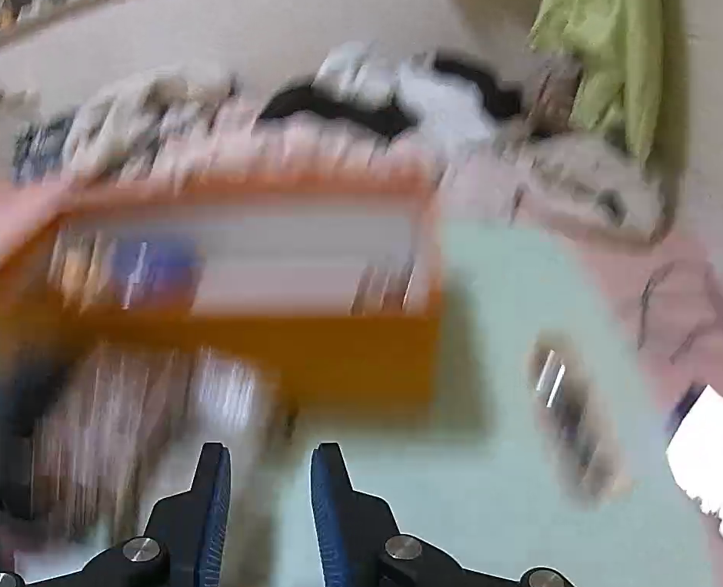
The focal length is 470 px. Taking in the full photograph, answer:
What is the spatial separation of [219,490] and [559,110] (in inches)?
47.30

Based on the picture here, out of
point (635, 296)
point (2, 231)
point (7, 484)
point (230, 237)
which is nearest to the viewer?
point (7, 484)

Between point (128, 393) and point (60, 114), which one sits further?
point (60, 114)

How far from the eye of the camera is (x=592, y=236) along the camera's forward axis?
733 millimetres

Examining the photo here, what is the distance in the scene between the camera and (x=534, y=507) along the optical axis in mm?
157

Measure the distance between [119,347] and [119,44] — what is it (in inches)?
58.81

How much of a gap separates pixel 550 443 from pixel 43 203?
1260 mm

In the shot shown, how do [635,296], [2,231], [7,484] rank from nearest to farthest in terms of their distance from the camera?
[7,484], [635,296], [2,231]

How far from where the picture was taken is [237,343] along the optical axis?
0.177 meters

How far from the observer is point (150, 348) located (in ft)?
0.591

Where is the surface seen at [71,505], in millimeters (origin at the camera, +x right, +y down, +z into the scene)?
(-104, 78, 137)

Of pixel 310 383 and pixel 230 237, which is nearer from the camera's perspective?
pixel 310 383

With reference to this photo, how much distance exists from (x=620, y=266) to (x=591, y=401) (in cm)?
54.7

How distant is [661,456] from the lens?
170mm

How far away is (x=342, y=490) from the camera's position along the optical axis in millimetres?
94

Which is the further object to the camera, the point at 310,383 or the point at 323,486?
the point at 310,383

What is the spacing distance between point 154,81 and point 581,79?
107.8 cm

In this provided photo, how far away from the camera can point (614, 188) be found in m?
0.771

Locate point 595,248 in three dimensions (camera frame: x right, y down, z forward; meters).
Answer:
(0.383, -0.079, 0.700)

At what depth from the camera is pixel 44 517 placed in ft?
0.442

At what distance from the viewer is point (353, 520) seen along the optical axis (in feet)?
0.276

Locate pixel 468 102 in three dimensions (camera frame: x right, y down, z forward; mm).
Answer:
(263, -441, 1021)

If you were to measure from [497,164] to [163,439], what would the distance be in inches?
36.16
